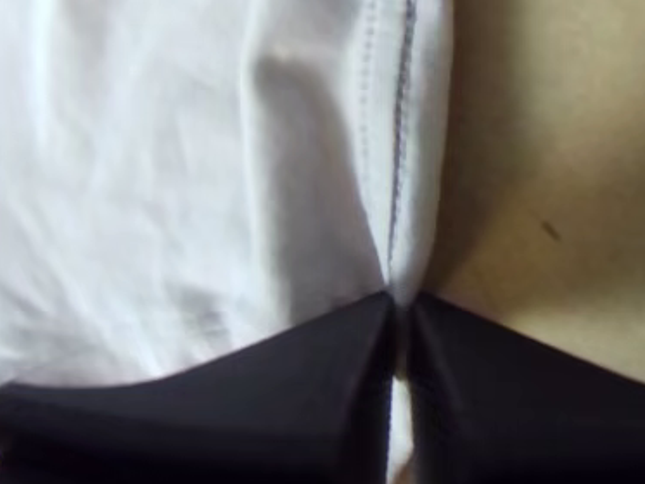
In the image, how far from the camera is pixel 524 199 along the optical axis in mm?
101

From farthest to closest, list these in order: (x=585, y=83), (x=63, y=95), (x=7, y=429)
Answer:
1. (x=63, y=95)
2. (x=585, y=83)
3. (x=7, y=429)

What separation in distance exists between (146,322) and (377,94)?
0.290 feet

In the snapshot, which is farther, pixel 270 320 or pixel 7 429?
pixel 270 320

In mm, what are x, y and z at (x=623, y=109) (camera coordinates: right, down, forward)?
(50, -21, 88)

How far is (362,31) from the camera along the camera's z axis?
9.9cm

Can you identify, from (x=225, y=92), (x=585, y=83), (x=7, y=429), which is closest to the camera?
(x=7, y=429)

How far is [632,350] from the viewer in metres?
0.101

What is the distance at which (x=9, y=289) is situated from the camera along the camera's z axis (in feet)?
0.595

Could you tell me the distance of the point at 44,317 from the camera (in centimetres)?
17.5

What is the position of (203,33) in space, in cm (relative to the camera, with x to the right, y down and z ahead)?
(-2.7, -4.4, 12.1)

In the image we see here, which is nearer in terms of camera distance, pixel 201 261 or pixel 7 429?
pixel 7 429

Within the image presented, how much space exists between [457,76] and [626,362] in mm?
63

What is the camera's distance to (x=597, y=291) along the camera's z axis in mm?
100

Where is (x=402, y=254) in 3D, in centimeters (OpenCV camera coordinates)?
(1.4, 0.2, 10.8)

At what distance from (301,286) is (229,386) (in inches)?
2.38

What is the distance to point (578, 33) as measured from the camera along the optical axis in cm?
8.7

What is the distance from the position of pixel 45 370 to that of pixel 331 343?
0.148 metres

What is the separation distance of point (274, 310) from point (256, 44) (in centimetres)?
5.4

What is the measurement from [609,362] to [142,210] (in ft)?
0.356

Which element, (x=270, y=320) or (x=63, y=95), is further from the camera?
(x=63, y=95)

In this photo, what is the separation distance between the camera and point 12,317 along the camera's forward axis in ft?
0.608

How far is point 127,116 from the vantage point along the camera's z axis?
13.6 cm
